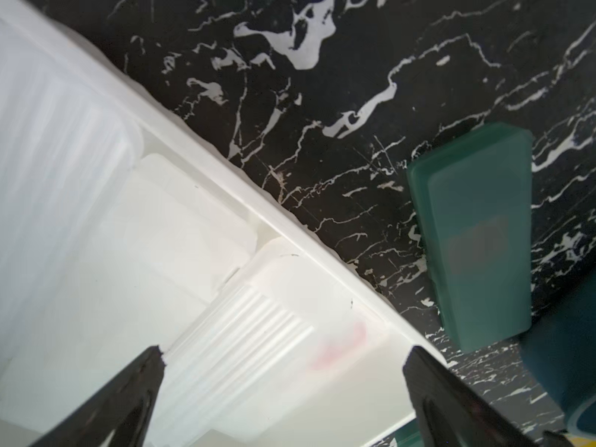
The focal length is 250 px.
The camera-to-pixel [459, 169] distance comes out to 0.163 meters.
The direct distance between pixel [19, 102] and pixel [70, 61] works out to 0.065 meters.
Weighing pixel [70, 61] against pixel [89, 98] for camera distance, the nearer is pixel [70, 61].
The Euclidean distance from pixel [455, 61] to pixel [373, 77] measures 0.052 meters.
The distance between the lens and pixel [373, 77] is 0.156 meters.
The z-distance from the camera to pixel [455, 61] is 0.158 meters.
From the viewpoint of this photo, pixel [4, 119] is 0.110 meters away.
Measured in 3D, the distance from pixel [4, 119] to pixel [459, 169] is 0.246 meters.
